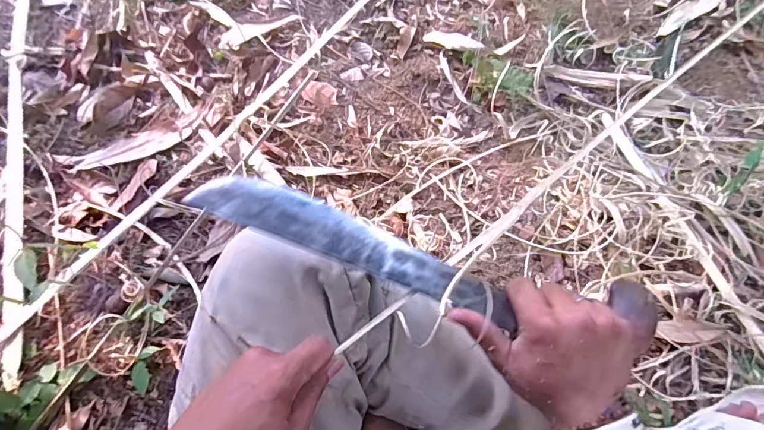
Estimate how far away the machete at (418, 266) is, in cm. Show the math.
Opposite edges: (180, 200), (654, 330)
Physical span ≈ 38.0 cm
Apparent span = √((654 - 180)² + (330 - 200)²) = 492 px
Focal length ≈ 440 px
Depth = focal length × physical span / apparent span = 440 × 38.0 / 492 = 34.0 cm
